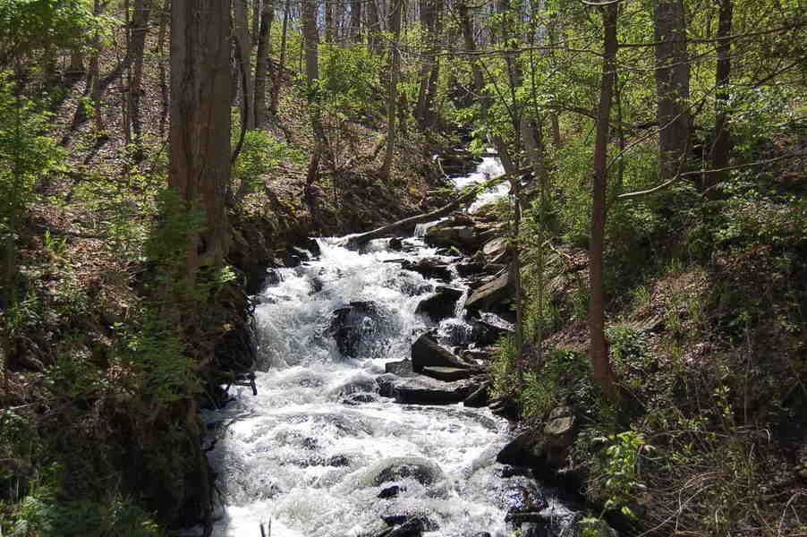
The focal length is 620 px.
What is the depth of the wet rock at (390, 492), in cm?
666.0
